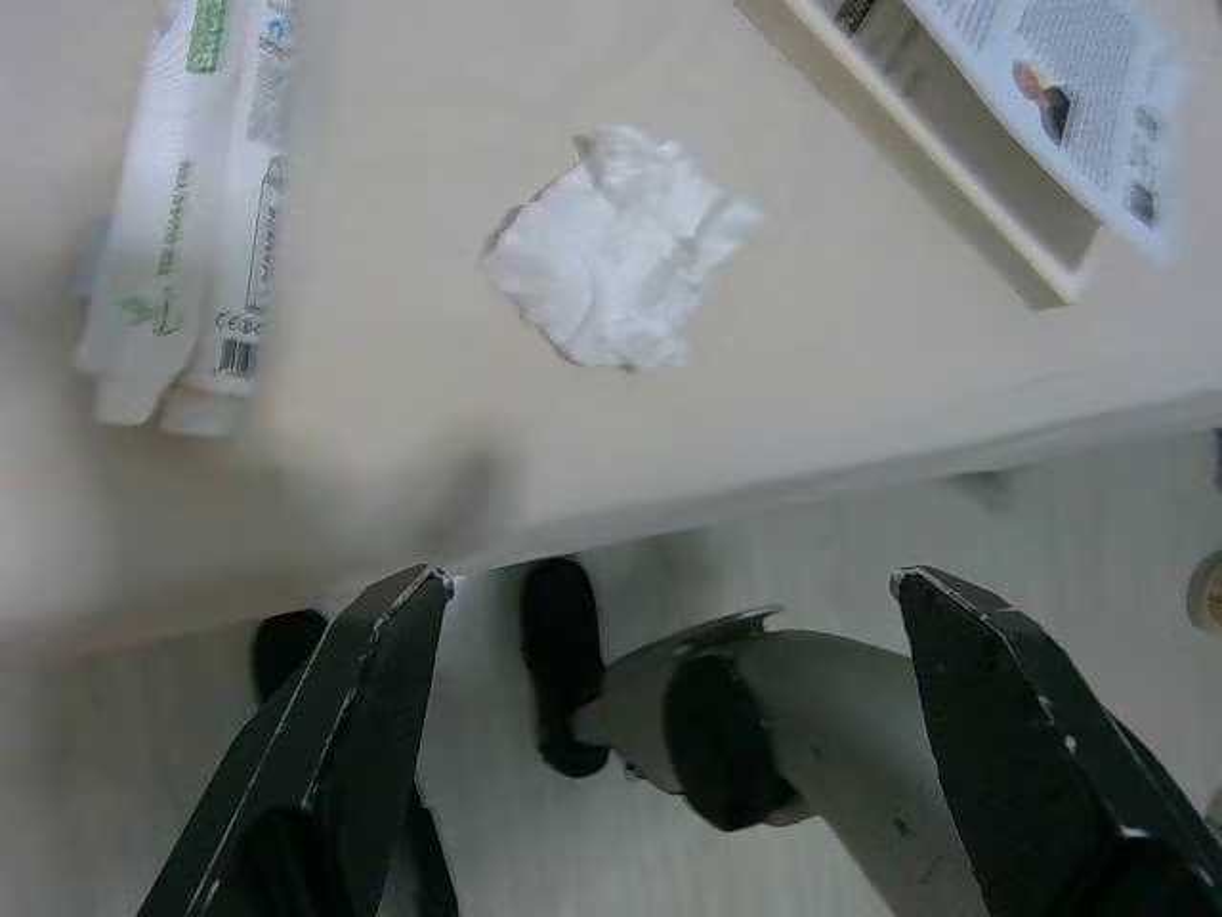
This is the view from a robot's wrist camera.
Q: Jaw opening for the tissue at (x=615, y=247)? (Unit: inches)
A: 2.7 inches.
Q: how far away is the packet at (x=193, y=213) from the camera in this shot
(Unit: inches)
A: 7.5 inches.
